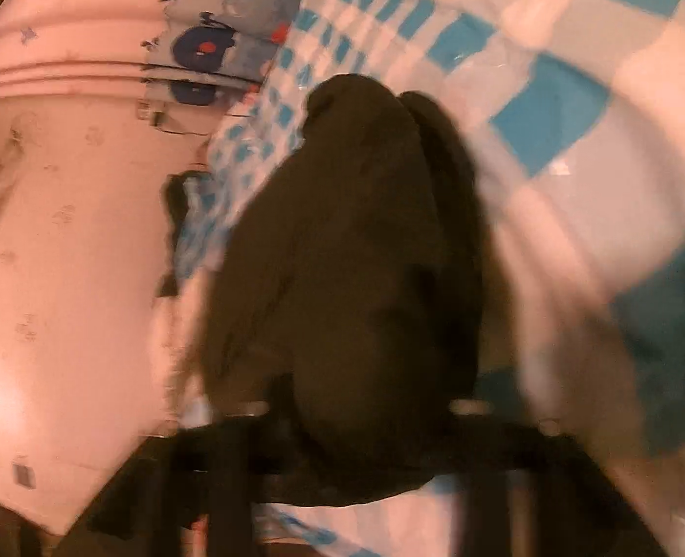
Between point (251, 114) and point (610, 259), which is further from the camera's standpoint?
point (251, 114)

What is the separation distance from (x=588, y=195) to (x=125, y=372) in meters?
1.13

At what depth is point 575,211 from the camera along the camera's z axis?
73mm

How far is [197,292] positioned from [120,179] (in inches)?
36.73

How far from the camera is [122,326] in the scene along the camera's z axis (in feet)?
2.77

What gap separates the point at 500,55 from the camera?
0.334ft

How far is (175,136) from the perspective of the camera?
42.90 inches

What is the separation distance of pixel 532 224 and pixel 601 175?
0.03 metres

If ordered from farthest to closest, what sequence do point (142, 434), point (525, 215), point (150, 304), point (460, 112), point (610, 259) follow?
point (150, 304) → point (142, 434) → point (460, 112) → point (525, 215) → point (610, 259)

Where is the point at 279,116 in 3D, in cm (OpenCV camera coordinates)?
(-15.5, -38.7, 63.8)

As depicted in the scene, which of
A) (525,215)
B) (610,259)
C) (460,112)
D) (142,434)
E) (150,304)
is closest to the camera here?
(610,259)

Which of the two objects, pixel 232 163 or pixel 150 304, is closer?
pixel 232 163

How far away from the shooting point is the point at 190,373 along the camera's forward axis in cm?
63.3

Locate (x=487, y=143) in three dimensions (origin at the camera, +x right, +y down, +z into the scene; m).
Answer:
(0.064, -0.060, 0.113)

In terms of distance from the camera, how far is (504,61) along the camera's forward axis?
100 mm

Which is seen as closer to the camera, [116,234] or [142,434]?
[142,434]

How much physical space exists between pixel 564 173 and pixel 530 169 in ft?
0.05

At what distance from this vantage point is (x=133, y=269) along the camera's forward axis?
0.96 m

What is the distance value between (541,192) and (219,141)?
0.92 meters

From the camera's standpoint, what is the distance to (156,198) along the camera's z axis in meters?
1.15

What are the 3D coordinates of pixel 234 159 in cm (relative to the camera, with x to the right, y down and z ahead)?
(-31.2, -34.0, 77.7)

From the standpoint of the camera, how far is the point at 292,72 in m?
0.57

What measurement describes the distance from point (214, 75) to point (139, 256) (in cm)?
73.4
